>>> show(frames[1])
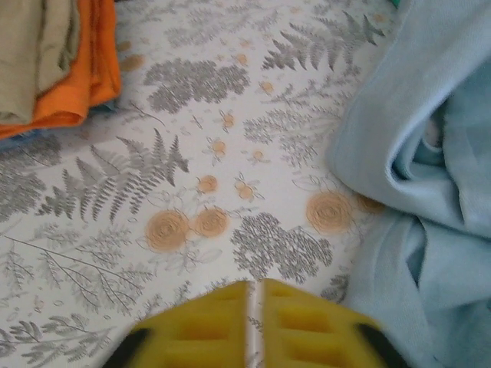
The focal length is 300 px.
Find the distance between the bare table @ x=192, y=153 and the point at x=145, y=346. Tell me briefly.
About 261 millimetres apart.
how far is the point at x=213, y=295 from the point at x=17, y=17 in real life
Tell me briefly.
Approximately 317 millimetres.
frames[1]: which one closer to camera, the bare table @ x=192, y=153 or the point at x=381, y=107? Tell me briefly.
Looks like the point at x=381, y=107.
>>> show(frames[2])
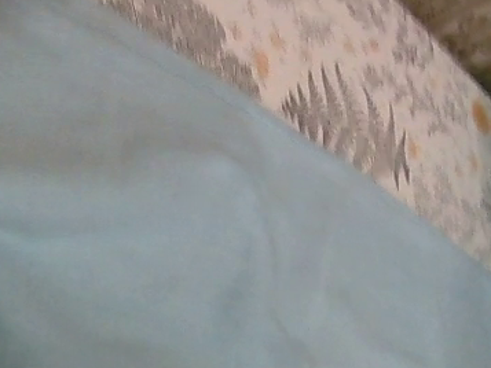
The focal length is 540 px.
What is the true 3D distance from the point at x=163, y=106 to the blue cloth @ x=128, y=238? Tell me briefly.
Straight line: 80 millimetres.
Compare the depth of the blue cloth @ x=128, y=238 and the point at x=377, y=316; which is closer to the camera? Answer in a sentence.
It looks like the blue cloth @ x=128, y=238 is nearer.
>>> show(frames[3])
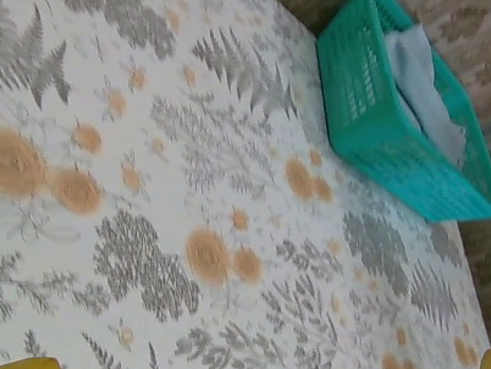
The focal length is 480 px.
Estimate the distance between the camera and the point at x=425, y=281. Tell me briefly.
Somewhere near 630 millimetres.
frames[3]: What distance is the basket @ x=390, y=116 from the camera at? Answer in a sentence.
It's about 489 millimetres away.
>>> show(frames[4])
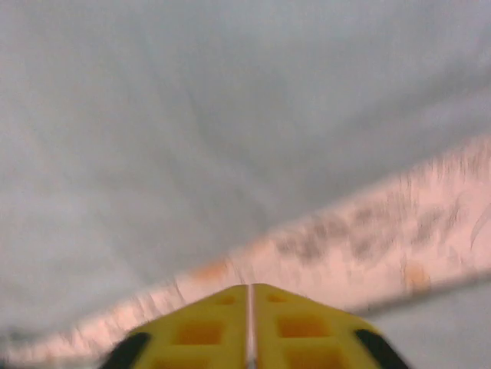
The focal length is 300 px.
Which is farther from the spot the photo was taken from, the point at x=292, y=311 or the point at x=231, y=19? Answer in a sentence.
That would be the point at x=231, y=19.
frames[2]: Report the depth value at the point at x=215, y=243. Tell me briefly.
300 millimetres or so.
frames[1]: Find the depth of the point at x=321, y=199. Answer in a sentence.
That's 271 millimetres.
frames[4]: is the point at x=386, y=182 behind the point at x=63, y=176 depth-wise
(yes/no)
no
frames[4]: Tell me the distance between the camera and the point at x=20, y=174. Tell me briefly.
230 millimetres from the camera.
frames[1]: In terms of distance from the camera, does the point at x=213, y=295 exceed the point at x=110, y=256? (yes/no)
no
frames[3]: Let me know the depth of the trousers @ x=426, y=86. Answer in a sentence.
The trousers @ x=426, y=86 sit about 579 millimetres away.
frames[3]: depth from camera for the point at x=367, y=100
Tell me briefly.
About 521 millimetres.
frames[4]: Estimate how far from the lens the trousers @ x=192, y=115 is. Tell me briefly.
Roughly 187 millimetres from the viewpoint.
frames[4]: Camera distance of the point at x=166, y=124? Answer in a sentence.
The depth is 192 millimetres.
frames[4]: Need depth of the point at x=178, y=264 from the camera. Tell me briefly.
214 millimetres.
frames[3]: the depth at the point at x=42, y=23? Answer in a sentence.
That's 317 millimetres.
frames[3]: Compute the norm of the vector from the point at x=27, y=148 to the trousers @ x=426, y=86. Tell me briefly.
Close to 472 millimetres.
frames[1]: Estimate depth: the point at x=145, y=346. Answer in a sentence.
That's 58 millimetres.
